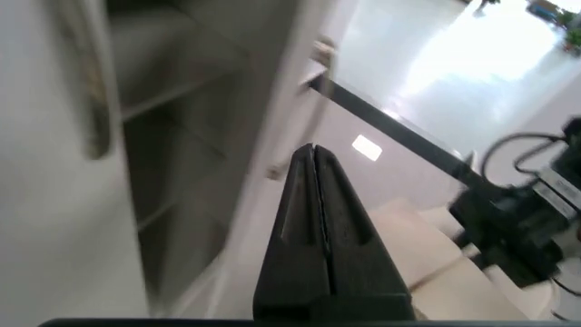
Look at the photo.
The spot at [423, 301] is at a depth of 0.269m.
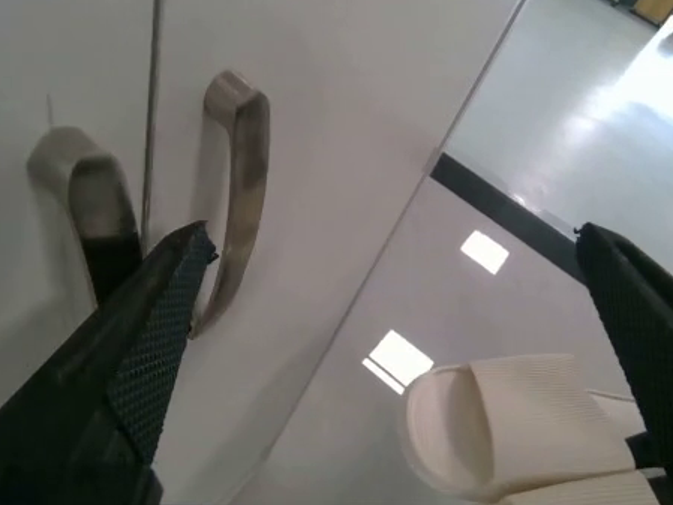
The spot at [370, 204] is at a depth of 0.334m.
